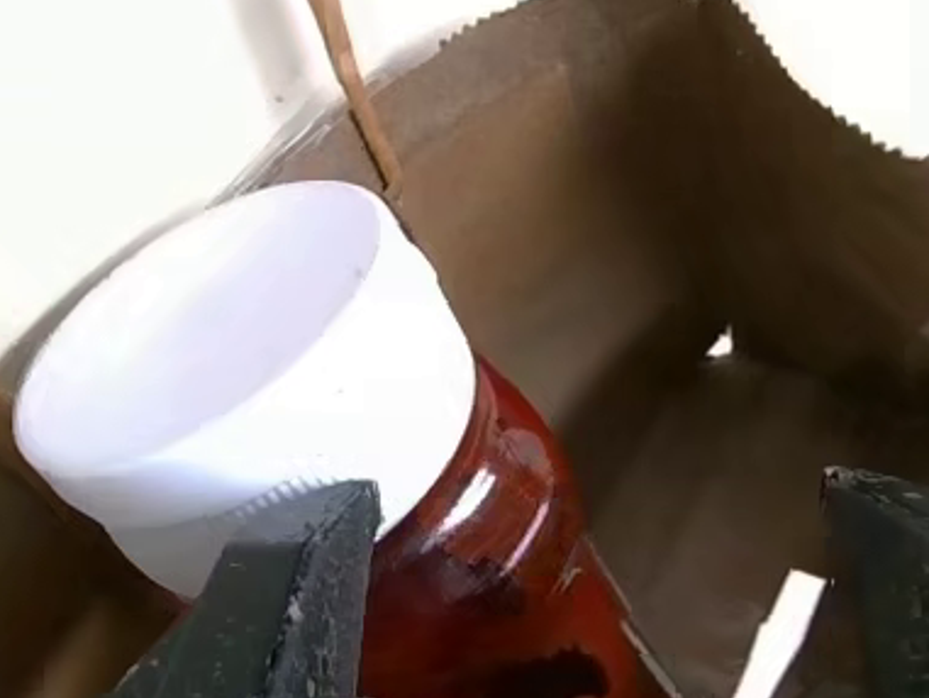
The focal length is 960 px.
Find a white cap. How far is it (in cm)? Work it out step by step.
Position in the image: (271, 352)
Endpoints: (91, 515), (430, 268)
Apparent size = √((430 − 91)² + (515 − 268)²) = 419 px
Actual size ≈ 4.5 cm
Depth = focal length × actual size / apparent size = 960 × 4.5 / 419 = 10.3 cm
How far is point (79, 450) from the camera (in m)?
0.101
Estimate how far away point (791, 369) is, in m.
0.239
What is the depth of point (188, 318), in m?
0.111
